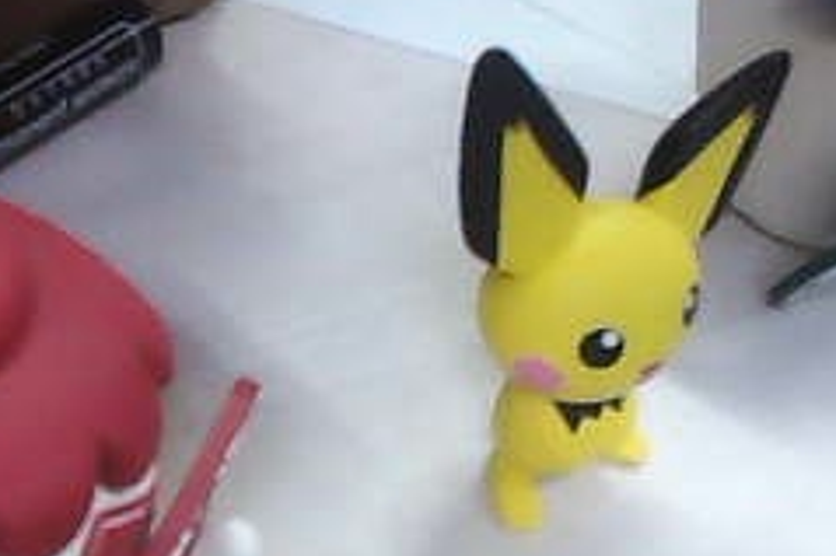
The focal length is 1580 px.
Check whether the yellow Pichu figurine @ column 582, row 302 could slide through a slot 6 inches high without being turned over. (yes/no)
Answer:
yes
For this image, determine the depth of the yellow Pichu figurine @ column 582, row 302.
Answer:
8.8 inches
